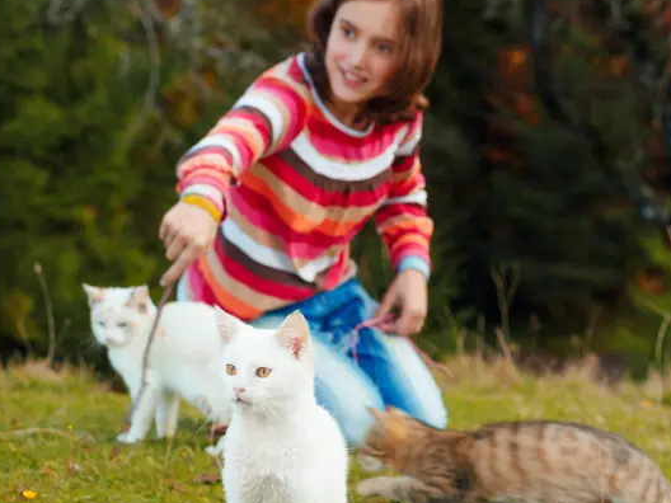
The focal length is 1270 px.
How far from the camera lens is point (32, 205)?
1336 centimetres

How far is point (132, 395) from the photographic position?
486cm

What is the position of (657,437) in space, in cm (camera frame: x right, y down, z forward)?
(149, 86, 583)

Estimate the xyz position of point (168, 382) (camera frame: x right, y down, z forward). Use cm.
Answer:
(-59, 47, 456)

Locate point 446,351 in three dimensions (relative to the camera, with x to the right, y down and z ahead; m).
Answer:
(0.97, 0.87, 11.07)

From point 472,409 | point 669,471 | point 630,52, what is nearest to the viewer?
point 669,471

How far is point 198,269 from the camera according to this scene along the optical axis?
465 cm

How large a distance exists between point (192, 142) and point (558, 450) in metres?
10.1

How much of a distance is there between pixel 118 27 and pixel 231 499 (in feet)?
30.9

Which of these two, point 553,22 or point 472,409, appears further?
point 553,22

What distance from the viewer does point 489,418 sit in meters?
6.15

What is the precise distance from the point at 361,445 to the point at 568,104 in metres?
8.15

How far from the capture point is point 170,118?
14793 millimetres

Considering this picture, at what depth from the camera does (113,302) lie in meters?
4.58

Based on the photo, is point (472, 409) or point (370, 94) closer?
point (370, 94)

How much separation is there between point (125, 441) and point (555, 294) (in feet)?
39.2

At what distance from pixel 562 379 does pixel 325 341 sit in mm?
3340

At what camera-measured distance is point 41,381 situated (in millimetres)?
6506

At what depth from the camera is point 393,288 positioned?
447 centimetres

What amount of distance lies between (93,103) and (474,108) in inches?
235

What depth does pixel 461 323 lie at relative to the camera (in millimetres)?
13566

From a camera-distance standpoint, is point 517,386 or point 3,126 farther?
point 3,126

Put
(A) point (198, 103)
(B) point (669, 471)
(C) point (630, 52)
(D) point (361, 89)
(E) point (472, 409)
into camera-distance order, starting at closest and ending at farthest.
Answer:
(D) point (361, 89)
(B) point (669, 471)
(E) point (472, 409)
(C) point (630, 52)
(A) point (198, 103)
